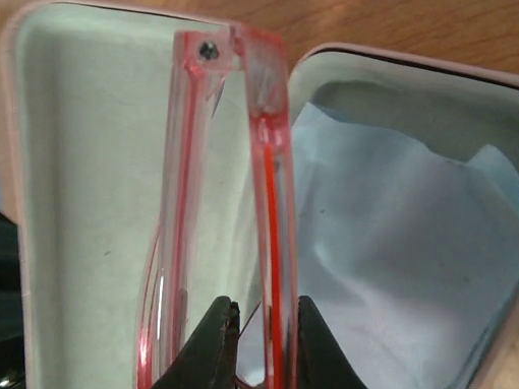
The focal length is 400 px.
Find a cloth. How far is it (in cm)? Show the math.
Position in the image: (416, 239)
Edges: (298, 250), (510, 298)
Size in pixels = √((510 - 298)² + (298 - 250)²) = 217 px
Actual size ≈ 5.0 cm
Depth = focal length · actual size / size in pixels = 400 · 5.0 / 217 = 9.2 cm
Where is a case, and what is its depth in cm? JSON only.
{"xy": [89, 66], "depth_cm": 10.8}
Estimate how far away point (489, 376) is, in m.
0.091
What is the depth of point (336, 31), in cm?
11.2
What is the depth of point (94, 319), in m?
0.141
